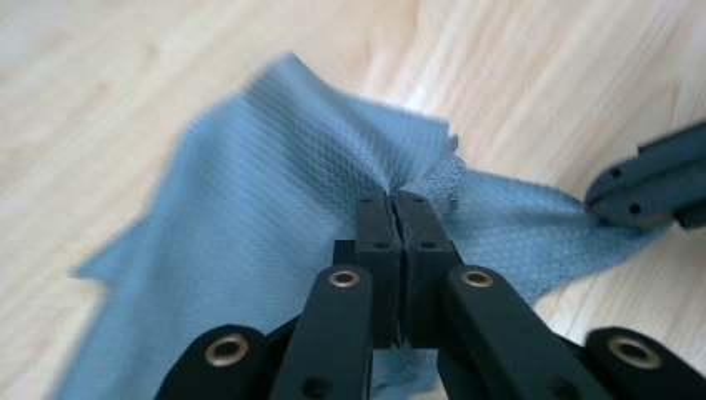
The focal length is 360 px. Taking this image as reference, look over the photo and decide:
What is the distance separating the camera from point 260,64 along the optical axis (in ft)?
0.606

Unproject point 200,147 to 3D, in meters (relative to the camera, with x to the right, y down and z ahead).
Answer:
(-0.066, -0.023, 0.156)

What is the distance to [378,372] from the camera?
94 millimetres

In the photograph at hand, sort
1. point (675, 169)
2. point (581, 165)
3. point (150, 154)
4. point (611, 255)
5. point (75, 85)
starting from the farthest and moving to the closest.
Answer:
point (75, 85) > point (150, 154) > point (581, 165) > point (611, 255) > point (675, 169)

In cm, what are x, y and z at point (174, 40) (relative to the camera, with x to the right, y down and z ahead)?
(-10.0, -8.9, 20.1)

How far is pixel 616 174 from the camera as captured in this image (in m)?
0.110

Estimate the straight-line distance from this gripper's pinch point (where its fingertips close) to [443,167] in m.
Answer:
0.035

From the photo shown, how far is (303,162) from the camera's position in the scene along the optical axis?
13.8 cm

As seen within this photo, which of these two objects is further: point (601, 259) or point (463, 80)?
point (463, 80)

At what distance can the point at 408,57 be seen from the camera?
17.7 cm

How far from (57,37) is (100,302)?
176mm

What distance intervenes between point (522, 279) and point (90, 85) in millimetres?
223

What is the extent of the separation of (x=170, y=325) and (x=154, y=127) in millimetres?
103

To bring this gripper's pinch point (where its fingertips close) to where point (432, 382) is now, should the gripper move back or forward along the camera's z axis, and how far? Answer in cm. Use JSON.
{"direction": "back", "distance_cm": 2.1}

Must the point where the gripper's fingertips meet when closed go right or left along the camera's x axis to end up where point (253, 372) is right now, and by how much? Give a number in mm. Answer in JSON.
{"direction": "left", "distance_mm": 24}

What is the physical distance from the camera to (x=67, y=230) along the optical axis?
0.150 metres

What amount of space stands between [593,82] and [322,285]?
160 millimetres

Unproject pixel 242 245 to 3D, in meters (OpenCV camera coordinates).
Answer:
(-0.039, 0.016, 0.128)

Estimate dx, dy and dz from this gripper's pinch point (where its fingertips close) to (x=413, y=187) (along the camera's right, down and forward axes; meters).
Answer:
(0.011, -0.012, 0.012)

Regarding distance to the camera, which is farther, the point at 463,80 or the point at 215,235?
the point at 463,80

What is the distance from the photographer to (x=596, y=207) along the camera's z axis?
0.113 meters

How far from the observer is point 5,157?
0.565 feet

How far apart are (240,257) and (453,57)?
0.134m

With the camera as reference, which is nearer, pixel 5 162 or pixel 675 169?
pixel 675 169

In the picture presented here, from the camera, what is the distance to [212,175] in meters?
0.147

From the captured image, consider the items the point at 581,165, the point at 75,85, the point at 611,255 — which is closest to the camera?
the point at 611,255

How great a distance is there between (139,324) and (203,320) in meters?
0.020
